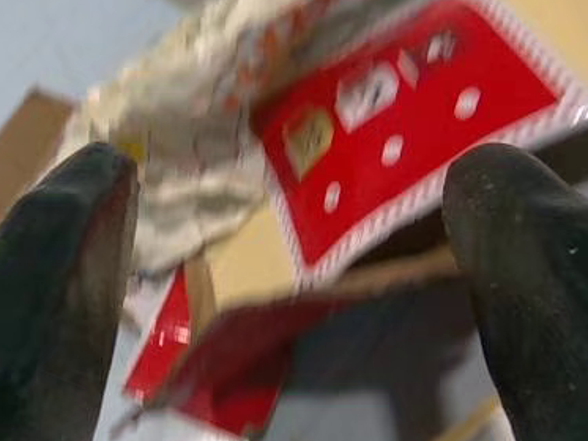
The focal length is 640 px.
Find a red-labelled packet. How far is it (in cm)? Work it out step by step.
Location: (361, 136)
Edges: (273, 200), (538, 41)
Apparent size = sqrt((538 - 273)**2 + (200 - 41)**2) = 309 px
Actual size ~ 8.6 cm
Distance from the camera = focal length * actual size / apparent size = 640 * 8.6 / 309 = 17.8 cm
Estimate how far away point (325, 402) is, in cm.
17.2
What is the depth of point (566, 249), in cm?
6.9
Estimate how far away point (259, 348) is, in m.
0.176
